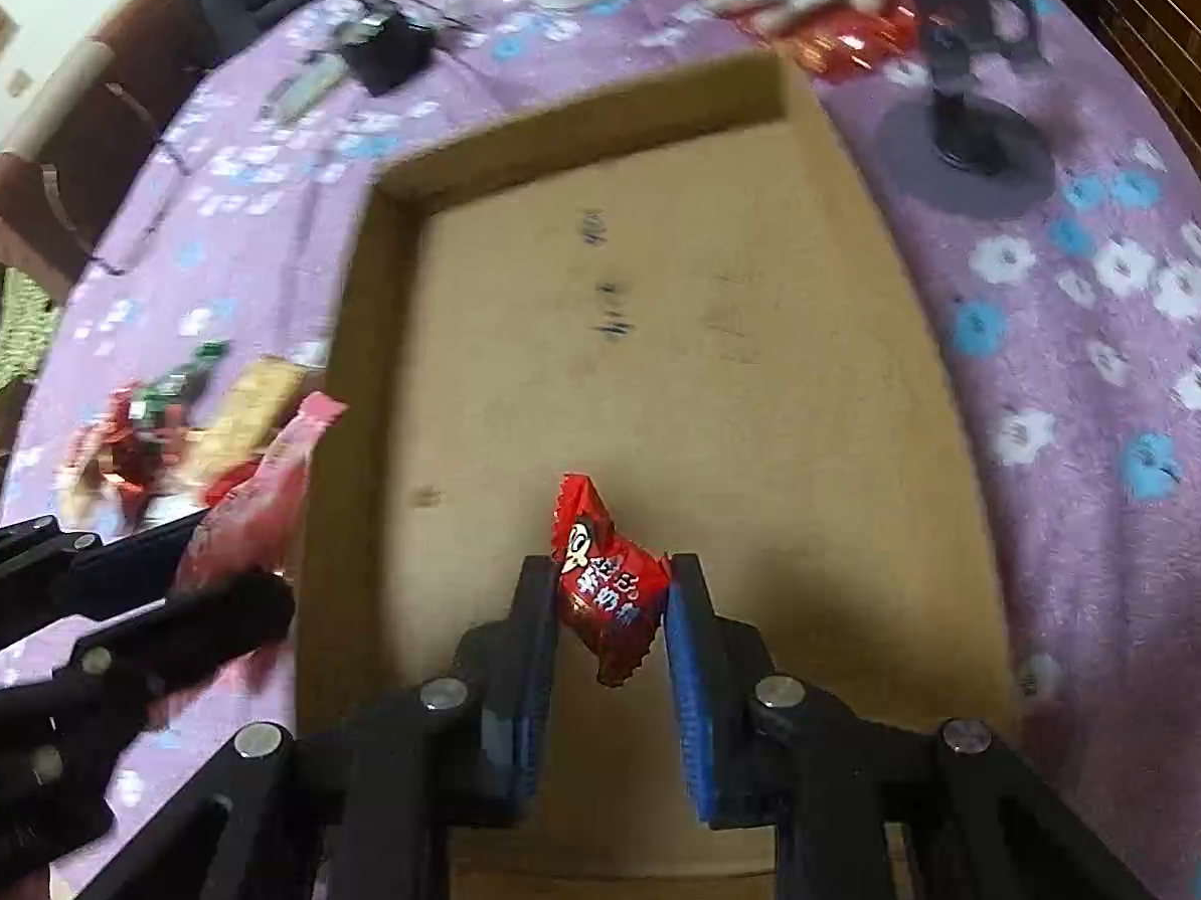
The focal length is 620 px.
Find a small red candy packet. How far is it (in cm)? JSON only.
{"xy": [607, 581], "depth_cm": 11.2}
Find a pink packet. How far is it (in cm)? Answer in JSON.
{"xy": [265, 491], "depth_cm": 12.1}
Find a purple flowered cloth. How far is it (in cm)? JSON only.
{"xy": [1120, 360], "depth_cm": 16.2}
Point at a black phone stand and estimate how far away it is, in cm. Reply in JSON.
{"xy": [964, 139], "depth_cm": 22.0}
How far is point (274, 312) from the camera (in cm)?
32.0
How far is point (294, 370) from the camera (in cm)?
27.4
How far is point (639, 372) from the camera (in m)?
0.222
